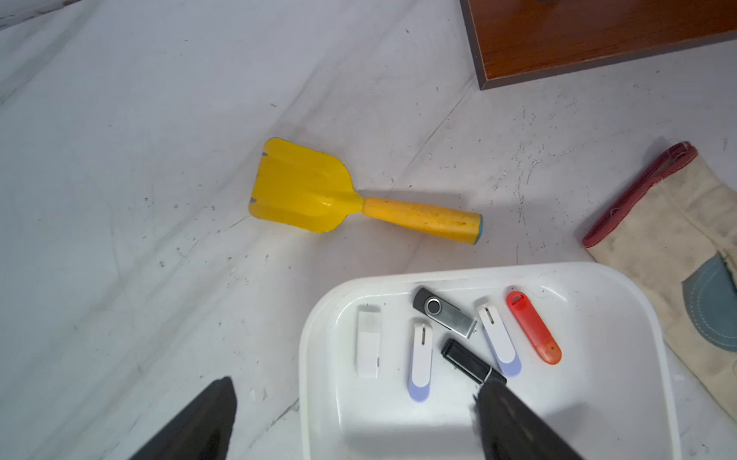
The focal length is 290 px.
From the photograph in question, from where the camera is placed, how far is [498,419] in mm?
88

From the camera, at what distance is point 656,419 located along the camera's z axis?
22.0 centimetres

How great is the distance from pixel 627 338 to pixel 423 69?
0.942 ft

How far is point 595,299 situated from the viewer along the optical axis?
262mm

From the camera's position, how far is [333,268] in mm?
271

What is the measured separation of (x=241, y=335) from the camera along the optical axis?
0.265 meters

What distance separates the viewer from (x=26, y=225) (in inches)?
10.92

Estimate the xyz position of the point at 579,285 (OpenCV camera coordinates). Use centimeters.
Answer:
(18.5, 4.6, 26.1)

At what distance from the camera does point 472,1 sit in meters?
0.285

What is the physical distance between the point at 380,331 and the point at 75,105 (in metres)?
0.373

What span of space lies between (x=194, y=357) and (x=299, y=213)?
0.157m

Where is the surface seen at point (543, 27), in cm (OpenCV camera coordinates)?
(16.4, -17.8, 28.1)

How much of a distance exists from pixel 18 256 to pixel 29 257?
1.1 cm

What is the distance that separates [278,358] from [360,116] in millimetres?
228

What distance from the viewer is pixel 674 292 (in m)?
0.258

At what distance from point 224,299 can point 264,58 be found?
0.751ft

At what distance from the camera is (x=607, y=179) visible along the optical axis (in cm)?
28.0

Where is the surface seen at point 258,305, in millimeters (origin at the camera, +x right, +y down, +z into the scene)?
(-103, 66, 268)

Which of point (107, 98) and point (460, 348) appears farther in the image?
point (107, 98)

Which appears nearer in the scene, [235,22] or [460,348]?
[460,348]

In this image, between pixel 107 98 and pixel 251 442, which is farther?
pixel 107 98
